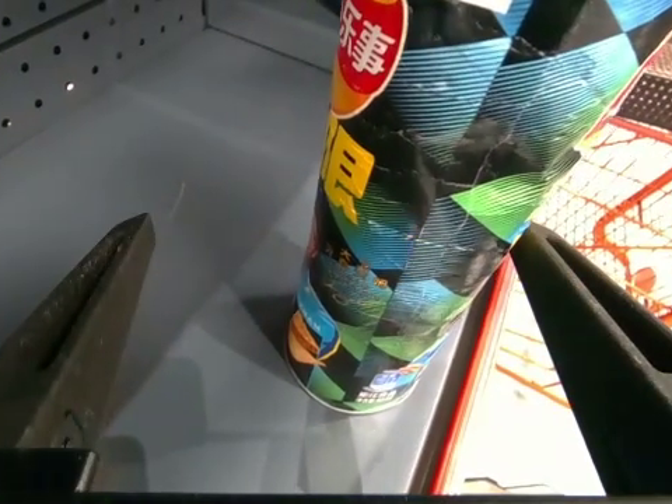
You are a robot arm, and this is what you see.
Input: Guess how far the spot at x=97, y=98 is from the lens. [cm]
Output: 31.3cm
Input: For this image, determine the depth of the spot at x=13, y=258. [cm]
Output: 21.5cm
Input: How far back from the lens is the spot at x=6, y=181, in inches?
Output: 9.6in
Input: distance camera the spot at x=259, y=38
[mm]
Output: 421mm
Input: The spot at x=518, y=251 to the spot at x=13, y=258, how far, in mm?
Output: 227mm
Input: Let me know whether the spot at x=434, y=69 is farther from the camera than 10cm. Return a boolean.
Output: False
